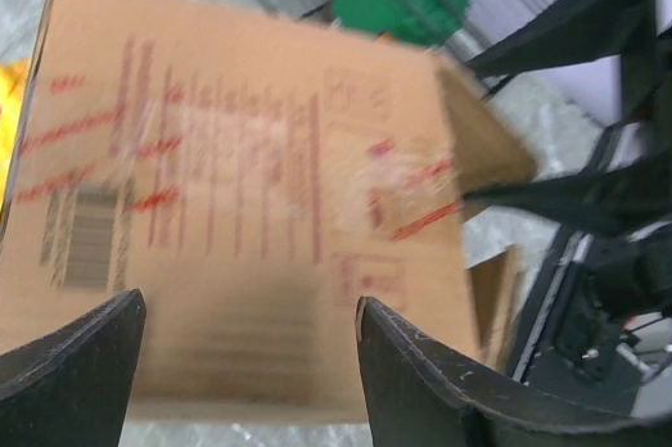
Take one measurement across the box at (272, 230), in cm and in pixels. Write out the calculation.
Actual span ~ 18.2 cm
Edge pixels: (11, 170), (468, 276)
Span in pixels = sqrt((468 - 11)**2 + (276 - 170)**2) = 469 px
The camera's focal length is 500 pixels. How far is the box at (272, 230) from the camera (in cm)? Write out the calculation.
Depth = focal length * actual span / span in pixels = 500 * 18.2 / 469 = 19.4 cm
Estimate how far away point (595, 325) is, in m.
0.546
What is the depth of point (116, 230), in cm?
17.6
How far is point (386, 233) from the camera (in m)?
0.206
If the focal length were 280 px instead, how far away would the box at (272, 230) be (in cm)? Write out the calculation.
Depth = focal length * actual span / span in pixels = 280 * 18.2 / 469 = 10.9 cm
